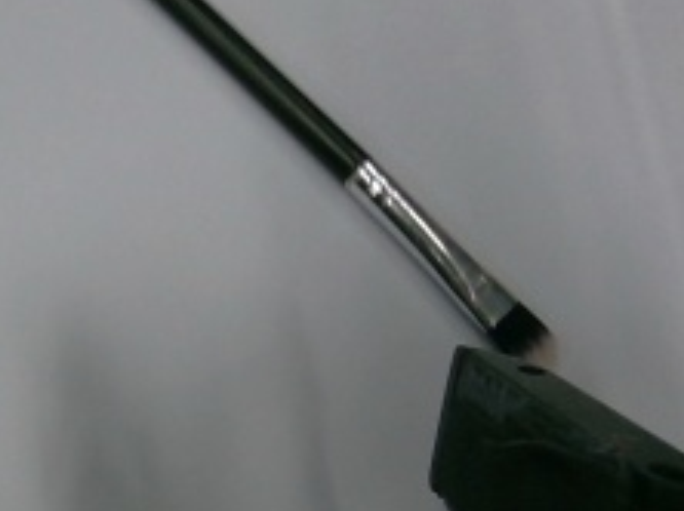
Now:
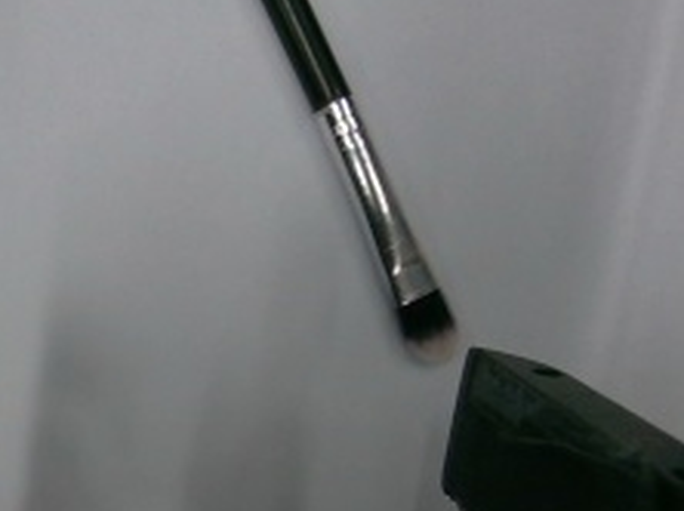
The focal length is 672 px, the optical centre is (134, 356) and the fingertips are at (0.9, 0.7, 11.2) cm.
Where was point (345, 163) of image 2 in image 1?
[388, 216]
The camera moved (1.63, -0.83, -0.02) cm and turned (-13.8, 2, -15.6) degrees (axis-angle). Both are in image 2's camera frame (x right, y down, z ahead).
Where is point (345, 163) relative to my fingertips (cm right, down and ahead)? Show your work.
Same point in image 1: (388, 216)
Lens distortion: small
Corrected for the turn = (388, 216) rotated by (13.8, -2, 15.6) degrees = (431, 118)
Shift in x = 431 - 345 = 86 px
Pixels from centre = 431 - 134 = 297 px
Depth = (focal length * move right - pixels from centre * move ahead) / shift = (672 * 1.63 - 297 * (-0.02)) / 86 = (1095.36 - (-5.94)) / 86 = 1101.3 / 86 = 12.8 cm
Right of the camera = (x - centre x) * depth / focal length = (345 - 134) * 12.8 / 672 = 4.0 cm
Down from the camera = (y - centre y) * depth / focal length = (163 - 356) * 12.8 / 672 = -3.7 cm
Offset = (right, down, depth) - fingertips = (4.0, -3.7, 12.8) - (0.9, 0.7, 11.2) = (3.1, -4.4, 1.6) cm
Between the fingers? no
